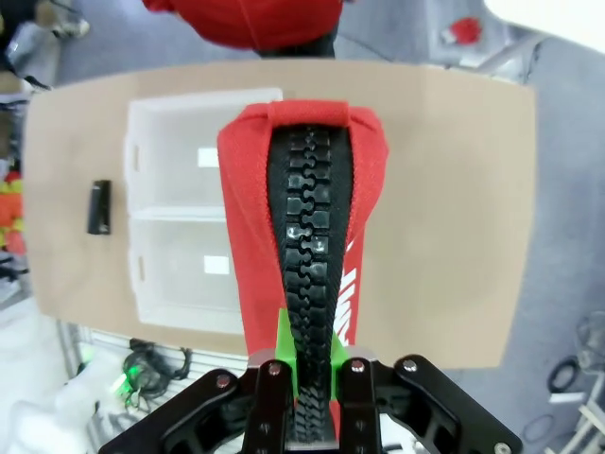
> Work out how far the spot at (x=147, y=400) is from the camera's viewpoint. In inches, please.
34.1 inches
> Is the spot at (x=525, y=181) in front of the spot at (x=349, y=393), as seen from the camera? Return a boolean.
false
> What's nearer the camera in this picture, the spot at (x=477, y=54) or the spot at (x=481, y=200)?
the spot at (x=481, y=200)
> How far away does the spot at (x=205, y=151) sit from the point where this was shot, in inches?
24.5 inches
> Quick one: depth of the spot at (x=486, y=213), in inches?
23.3 inches
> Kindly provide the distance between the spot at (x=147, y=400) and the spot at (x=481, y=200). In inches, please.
40.0 inches
